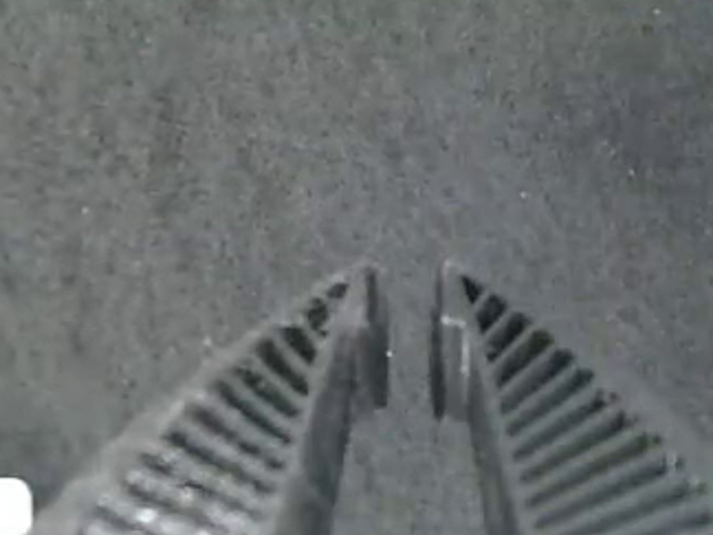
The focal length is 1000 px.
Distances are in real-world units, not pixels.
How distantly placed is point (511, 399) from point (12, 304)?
0.119 metres

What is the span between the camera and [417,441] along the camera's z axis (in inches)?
6.91

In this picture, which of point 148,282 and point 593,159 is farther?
point 148,282

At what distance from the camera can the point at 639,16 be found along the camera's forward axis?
0.164m

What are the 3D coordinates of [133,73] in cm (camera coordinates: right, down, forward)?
(-4.1, -3.6, 18.8)

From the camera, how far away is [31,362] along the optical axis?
7.67 inches

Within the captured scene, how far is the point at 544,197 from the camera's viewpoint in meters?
0.169

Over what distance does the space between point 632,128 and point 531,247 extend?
0.027m

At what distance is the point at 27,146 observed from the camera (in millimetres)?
194

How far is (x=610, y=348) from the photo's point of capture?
0.549 ft

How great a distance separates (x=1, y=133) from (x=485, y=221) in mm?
93

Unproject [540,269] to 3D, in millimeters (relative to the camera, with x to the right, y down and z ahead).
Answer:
(31, 1, 169)

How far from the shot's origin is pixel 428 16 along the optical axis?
173 mm

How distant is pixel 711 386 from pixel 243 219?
0.086 metres

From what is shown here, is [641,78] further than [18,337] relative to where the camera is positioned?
No

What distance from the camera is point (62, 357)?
0.193m

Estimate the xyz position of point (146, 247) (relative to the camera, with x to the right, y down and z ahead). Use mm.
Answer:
(-38, -4, 188)

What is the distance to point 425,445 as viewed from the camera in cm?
17.5

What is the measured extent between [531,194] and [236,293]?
0.183 feet

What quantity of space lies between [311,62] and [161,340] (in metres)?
0.057

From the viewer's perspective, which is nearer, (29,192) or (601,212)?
(601,212)
